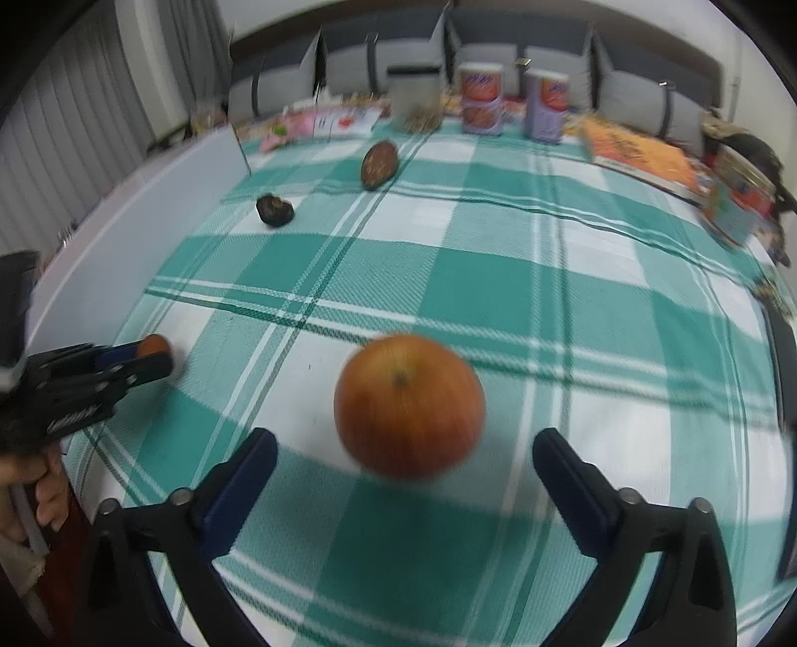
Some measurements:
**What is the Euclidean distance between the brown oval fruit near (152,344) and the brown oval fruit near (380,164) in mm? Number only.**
277

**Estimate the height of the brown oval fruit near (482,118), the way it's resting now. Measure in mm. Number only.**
45

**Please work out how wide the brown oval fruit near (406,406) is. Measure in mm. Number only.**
60

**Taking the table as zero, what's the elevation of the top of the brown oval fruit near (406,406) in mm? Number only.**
55

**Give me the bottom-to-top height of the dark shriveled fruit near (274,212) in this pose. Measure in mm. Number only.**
30

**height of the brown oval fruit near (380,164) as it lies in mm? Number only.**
34

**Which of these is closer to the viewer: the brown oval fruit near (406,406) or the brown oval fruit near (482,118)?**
brown oval fruit near (406,406)

